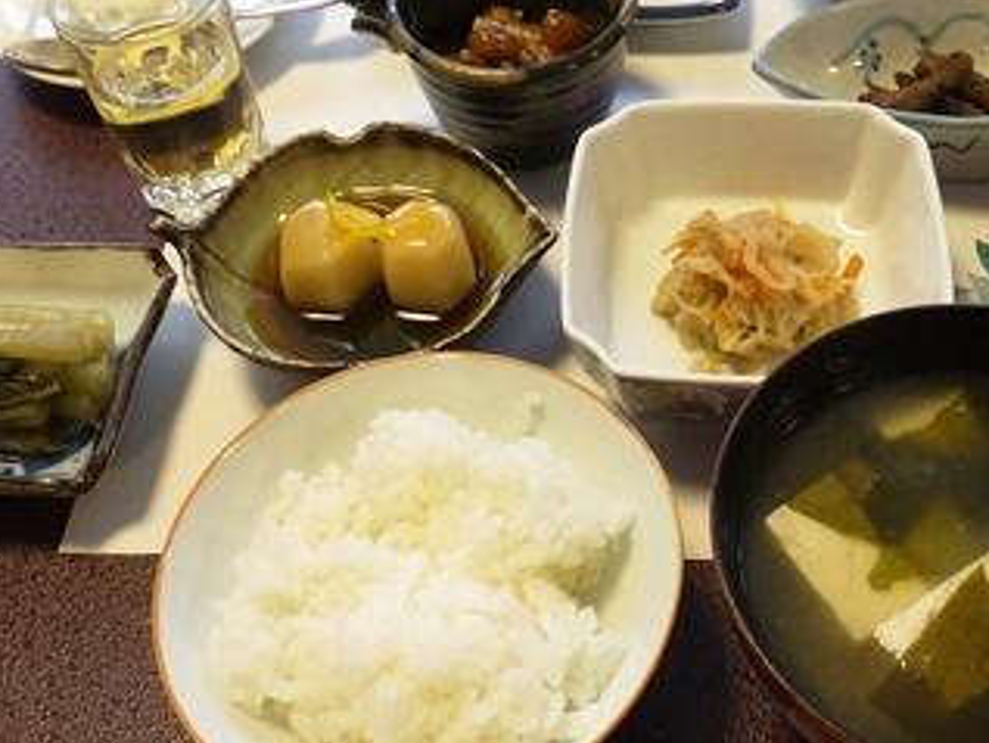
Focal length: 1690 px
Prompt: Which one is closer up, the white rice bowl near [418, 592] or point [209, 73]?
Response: white rice bowl near [418, 592]

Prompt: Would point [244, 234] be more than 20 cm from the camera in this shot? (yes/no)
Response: Yes

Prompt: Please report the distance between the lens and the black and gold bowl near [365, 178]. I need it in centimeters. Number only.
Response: 45.9

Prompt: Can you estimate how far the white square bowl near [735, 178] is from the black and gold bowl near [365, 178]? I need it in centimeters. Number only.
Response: 10.2

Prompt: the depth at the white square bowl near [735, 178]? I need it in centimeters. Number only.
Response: 47.2

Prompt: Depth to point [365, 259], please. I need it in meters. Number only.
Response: 0.431

